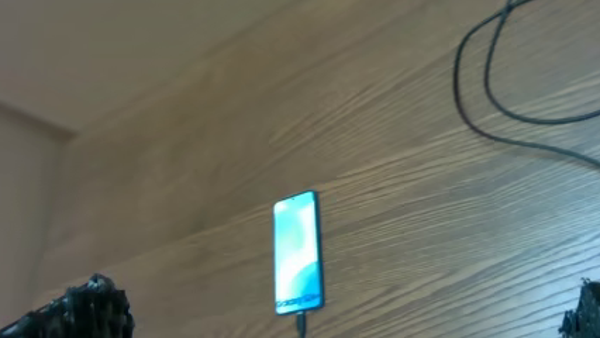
Prompt: What's the z-distance of pixel (226, 306) from the camera? Report lengths in millimeters.
Response: 694 millimeters.

Prompt: Please tell me the depth of pixel (154, 92) as seen from the camera. Report lengths in millimeters.
Response: 1032 millimeters.

Prompt: Please estimate how far pixel (154, 92) lies from pixel (226, 306). Report lengths in millimeters.
Response: 541 millimeters.

Prompt: Any idea how far pixel (472, 202) is from pixel (72, 107)? Report lengths in millimeters.
Response: 952 millimeters.

Prompt: How far are pixel (148, 182) and pixel (361, 120) from each other? Report lengths in millimeters.
Response: 477 millimeters.

